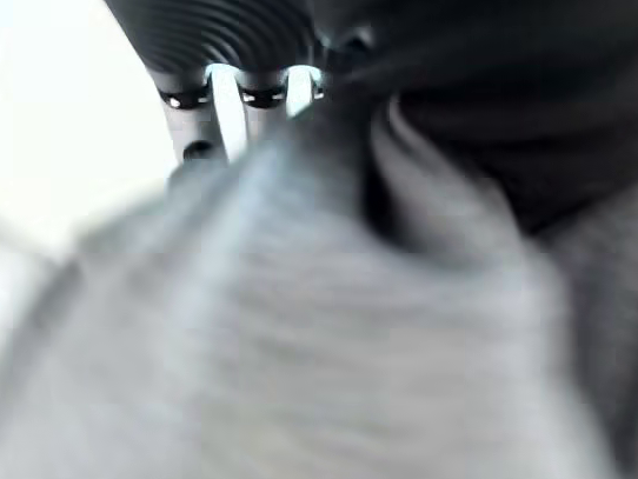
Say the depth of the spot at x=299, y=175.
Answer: Maybe 6.5 cm.
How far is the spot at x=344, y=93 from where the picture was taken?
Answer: About 6.8 cm from the camera.
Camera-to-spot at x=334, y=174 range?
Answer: It's roughly 6.5 cm from the lens.
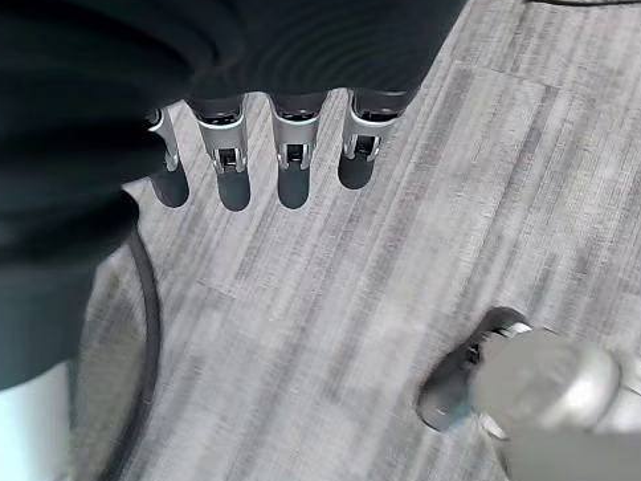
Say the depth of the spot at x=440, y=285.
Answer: Maybe 59.6 cm.
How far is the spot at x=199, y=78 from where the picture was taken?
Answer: About 8.2 cm from the camera.
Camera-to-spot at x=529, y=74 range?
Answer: It's roughly 62.1 cm from the lens.
